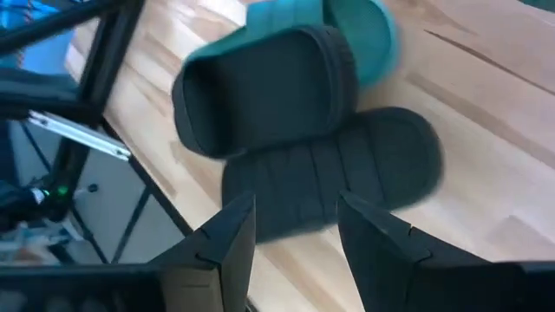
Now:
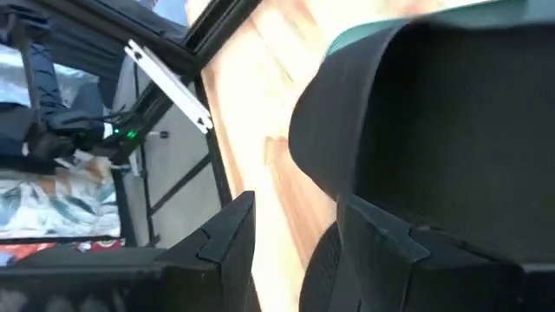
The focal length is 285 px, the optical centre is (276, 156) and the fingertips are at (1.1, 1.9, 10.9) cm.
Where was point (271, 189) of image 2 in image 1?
[189, 176]
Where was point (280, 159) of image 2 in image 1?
[183, 152]
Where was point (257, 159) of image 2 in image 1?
[172, 160]
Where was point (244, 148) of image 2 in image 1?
[160, 157]
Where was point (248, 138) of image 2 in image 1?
[157, 146]
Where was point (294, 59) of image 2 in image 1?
[166, 81]
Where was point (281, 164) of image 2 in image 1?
[185, 155]
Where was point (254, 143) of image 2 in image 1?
[163, 148]
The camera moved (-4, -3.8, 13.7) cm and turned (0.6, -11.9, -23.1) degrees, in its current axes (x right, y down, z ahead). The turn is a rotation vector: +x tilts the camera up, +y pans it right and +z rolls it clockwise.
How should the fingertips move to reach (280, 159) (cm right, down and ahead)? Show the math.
Same point in image 1: (183, 152)
Lens distortion: small, but the parallax is too slight for a reliable depth
Depth by eye ≈ 29.8 cm
Right of the camera = (x - centre x) × depth / focal length = (280 - 276) × 29.8 / 285 = 0.4 cm
Down from the camera = (y - centre y) × depth / focal length = (159 - 156) × 29.8 / 285 = 0.3 cm
Offset = (right, down, depth) - fingertips = (0.4, 0.3, 29.8) - (1.1, 1.9, 10.9) = (-0.7, -1.6, 18.9) cm
Between the fingers? no
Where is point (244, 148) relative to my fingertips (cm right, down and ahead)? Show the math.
Same point in image 1: (160, 157)
Lens distortion: small
Without the rotation = (160, 157) rotated by (-0.6, 11.9, 23.1) degrees = (231, 128)
Disparity in y = 128 - 148 = -20 px
Pixels from centre = 128 - 156 = -28 px
Depth = (focal length × move down - pixels from centre × move ahead) / disparity = (285 × (-3.8) - (-28) × 13.7) / (-20) = (-1083 - (-383.6)) / (-20) = -699.4 / (-20) = 35.0 cm
Right of the camera = (x - centre x) × depth / focal length = (244 - 276) × 35.0 / 285 = -3.9 cm
Down from the camera = (y - centre y) × depth / focal length = (148 - 156) × 35.0 / 285 = -1.0 cm
Offset = (right, down, depth) - fingertips = (-3.9, -1.0, 35.0) - (1.1, 1.9, 10.9) = (-5.0, -2.9, 24.1) cm
Between the fingers? no
